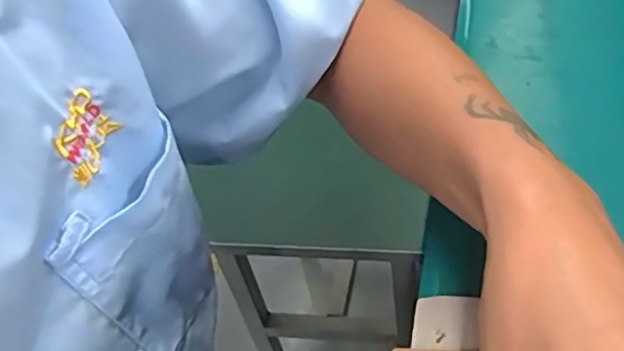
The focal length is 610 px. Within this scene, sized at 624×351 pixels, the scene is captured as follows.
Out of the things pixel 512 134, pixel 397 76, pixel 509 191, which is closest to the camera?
pixel 509 191

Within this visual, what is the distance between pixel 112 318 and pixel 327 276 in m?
0.785

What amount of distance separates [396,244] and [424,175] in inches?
15.25

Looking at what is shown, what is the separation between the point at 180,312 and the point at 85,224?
104 mm

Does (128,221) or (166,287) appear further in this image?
(166,287)

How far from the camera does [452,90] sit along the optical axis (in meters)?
0.280

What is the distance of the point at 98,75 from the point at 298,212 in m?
0.444

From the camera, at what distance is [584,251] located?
0.191 meters

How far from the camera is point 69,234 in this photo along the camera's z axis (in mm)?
291

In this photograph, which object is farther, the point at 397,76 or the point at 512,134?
the point at 397,76

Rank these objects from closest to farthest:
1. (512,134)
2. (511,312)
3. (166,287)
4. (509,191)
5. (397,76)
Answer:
1. (511,312)
2. (509,191)
3. (512,134)
4. (397,76)
5. (166,287)

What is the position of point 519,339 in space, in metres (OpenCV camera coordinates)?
(0.067, 0.053, 0.184)

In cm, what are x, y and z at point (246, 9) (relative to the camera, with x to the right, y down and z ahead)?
(-2.8, -8.1, 32.4)

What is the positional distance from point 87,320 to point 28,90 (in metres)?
0.112

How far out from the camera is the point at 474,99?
267 millimetres

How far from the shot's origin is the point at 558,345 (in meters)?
0.172

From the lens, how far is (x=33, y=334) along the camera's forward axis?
11.52 inches

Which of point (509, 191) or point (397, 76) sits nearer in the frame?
point (509, 191)

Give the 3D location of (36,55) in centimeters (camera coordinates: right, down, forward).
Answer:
(-10.3, -4.5, 27.3)

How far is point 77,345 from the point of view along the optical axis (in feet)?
1.027

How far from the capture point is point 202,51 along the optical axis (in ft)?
1.087

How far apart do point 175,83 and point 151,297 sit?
4.48 inches

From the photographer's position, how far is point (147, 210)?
12.69 inches
